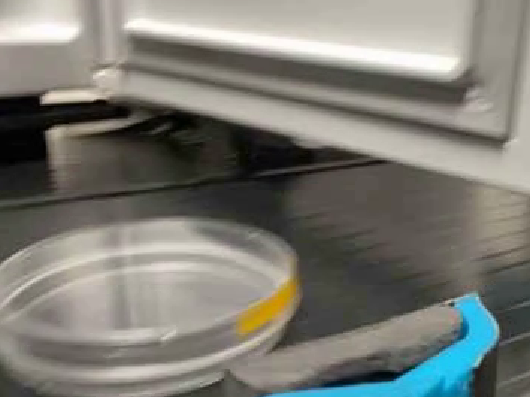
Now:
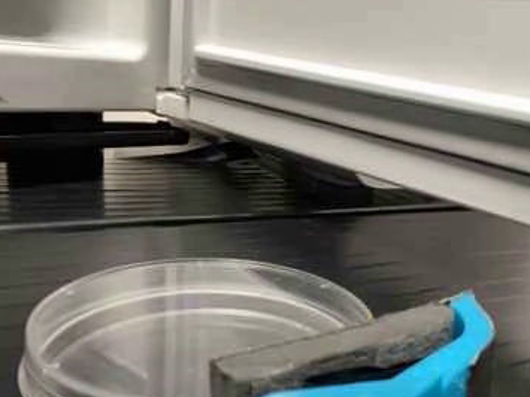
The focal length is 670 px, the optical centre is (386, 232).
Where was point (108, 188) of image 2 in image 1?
[55, 167]
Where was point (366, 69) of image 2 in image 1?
[283, 37]
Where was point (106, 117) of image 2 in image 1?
[46, 99]
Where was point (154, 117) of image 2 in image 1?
[91, 95]
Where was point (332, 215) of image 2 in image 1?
[270, 176]
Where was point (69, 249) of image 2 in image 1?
[21, 224]
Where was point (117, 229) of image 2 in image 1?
[65, 203]
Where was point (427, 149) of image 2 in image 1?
[343, 108]
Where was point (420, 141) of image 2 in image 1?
[336, 100]
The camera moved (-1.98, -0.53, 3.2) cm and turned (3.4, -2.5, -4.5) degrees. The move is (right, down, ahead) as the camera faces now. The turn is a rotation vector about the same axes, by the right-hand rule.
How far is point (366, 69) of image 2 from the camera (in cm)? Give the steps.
Same point in image 1: (283, 37)
Lens distortion: small
Corrected for the turn = (283, 37) rotated by (-3.4, 2.5, 4.5) degrees = (328, 74)
Parallax in x = 328 - 366 = -38 px
Pixels from centre = 328 - 386 = -58 px
Depth = (focal length * move right - pixels from centre * move ahead) / parallax = (670 * (-1.98) - (-58) * 3.2) / (-38) = (-1326.6 - (-185.6)) / (-38) = -1141 / (-38) = 30.0 cm
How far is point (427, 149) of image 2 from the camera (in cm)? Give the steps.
Same point in image 1: (343, 108)
Lens distortion: small
Corrected for the turn = (343, 108) rotated by (-3.4, 2.5, 4.5) degrees = (381, 147)
Parallax in x = 381 - 427 = -46 px
Pixels from centre = 381 - 386 = -5 px
Depth = (focal length * move right - pixels from centre * move ahead) / parallax = (670 * (-1.98) - (-5) * 3.2) / (-46) = (-1326.6 - (-16)) / (-46) = -1310.6 / (-46) = 28.5 cm
